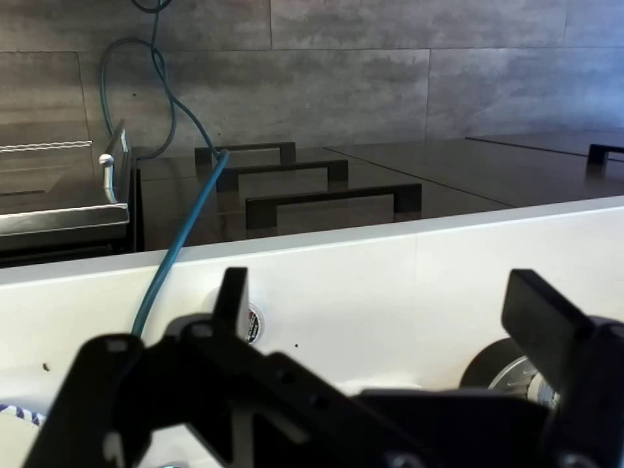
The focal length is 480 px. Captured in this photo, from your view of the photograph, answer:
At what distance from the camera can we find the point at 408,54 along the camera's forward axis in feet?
4.463

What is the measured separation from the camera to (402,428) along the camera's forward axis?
0.085m

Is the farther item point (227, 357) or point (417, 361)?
point (417, 361)

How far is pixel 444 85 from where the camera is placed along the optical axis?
56.06 inches

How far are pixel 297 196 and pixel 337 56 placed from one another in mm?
871

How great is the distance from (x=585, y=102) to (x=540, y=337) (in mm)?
1738

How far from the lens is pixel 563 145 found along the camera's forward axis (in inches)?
47.67

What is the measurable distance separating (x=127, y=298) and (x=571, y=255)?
474 millimetres

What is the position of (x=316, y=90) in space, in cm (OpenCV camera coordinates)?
(1.2, -39.0, 130.2)

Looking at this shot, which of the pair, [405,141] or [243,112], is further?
[405,141]

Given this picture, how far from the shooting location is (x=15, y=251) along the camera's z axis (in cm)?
41.2

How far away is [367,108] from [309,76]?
194 millimetres

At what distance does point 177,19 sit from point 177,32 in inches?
1.15

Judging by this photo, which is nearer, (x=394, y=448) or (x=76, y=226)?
(x=394, y=448)

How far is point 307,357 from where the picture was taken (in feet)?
1.535

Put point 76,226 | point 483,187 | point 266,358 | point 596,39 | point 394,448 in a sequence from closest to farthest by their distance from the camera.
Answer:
point 394,448
point 266,358
point 76,226
point 483,187
point 596,39

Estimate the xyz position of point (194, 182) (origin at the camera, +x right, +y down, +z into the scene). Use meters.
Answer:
(-0.213, -0.092, 0.850)

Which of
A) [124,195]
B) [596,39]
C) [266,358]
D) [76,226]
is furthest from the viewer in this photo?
[596,39]

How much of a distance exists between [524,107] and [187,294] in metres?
1.437

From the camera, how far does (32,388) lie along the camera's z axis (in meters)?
0.382

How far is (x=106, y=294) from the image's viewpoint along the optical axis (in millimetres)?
380

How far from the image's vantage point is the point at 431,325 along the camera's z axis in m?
0.514

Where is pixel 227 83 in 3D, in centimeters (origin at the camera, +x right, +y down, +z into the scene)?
(-21.9, -38.8, 121.9)
